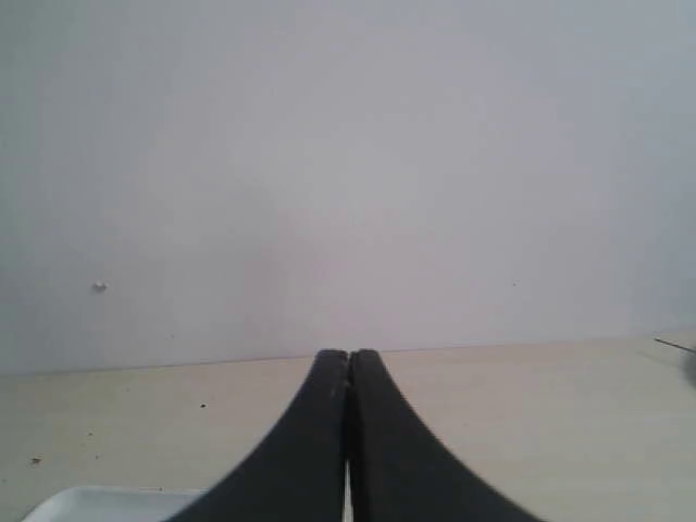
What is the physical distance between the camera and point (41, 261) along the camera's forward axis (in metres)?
0.69

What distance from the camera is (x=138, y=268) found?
678mm

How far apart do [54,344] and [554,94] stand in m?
0.69

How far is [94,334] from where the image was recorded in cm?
71.7

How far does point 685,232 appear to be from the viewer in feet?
1.99

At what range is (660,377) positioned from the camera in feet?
1.88

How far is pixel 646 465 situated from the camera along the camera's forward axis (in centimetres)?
45.1

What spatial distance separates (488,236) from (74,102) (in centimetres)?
49.9

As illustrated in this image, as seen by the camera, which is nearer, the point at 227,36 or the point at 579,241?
the point at 227,36

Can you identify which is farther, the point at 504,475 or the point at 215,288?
the point at 215,288

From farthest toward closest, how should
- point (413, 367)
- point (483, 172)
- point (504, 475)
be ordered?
point (413, 367) > point (483, 172) > point (504, 475)

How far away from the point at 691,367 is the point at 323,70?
513 mm

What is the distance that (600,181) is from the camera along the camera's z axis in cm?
59.0

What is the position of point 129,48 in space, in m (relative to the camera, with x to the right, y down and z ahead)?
(-0.235, -0.208, 0.589)

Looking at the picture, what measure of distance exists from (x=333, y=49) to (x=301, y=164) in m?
0.13

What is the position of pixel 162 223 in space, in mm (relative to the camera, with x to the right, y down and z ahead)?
(-224, -19, 656)

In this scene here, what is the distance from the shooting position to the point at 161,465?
524 millimetres

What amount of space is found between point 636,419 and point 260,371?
0.42 metres

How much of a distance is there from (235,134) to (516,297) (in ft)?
1.26

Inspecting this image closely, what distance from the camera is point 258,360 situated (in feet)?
2.35

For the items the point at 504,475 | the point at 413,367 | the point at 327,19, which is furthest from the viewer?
the point at 413,367

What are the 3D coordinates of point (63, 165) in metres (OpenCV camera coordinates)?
(-0.336, -0.087, 0.643)

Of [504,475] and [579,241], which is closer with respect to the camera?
[504,475]
